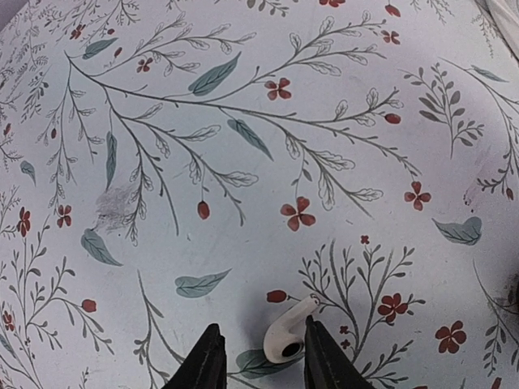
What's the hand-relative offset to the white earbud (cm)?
0.8 right, 1.0 down and 0.2 forward

